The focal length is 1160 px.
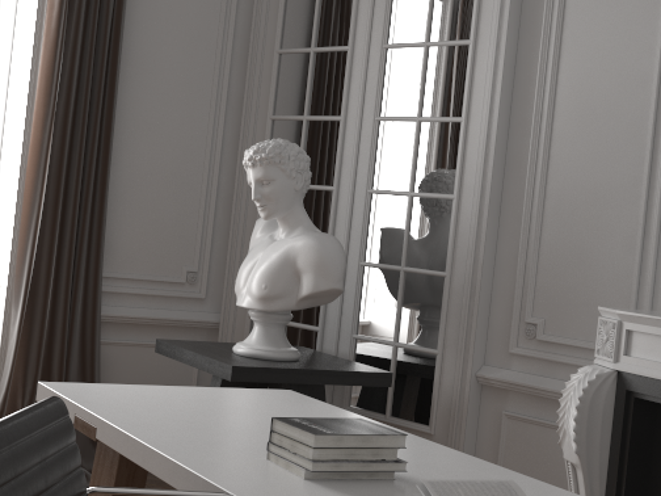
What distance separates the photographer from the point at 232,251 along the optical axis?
5.91 meters

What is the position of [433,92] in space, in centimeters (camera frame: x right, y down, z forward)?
(45, -68, 512)

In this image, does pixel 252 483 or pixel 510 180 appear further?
pixel 510 180

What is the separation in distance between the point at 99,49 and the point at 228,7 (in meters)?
0.81

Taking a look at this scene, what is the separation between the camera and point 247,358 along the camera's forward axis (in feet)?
15.6

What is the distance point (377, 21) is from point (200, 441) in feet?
9.69

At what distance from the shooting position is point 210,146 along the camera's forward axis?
233 inches

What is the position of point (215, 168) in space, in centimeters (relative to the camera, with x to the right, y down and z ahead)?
(-59, -41, 594)

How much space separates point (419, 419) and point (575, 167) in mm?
1268

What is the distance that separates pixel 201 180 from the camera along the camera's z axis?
592 cm

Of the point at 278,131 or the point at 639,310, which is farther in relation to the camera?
the point at 278,131

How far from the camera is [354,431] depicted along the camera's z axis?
2.70 metres

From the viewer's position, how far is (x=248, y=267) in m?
4.88

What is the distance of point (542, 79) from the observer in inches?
189

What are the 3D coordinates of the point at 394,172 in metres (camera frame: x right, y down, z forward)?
(0.28, -0.34, 5.25)

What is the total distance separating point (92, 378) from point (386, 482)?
10.2 feet

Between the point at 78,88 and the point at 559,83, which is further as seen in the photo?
the point at 78,88

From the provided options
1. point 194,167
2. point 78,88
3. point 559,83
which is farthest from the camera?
point 194,167

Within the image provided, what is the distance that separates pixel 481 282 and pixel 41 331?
2.05 meters

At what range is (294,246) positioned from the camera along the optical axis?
4.75 meters

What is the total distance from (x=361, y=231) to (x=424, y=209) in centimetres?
35

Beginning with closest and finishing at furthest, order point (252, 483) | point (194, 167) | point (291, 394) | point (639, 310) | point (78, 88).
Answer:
point (252, 483) → point (291, 394) → point (639, 310) → point (78, 88) → point (194, 167)

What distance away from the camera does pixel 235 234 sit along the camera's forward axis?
5.90 meters
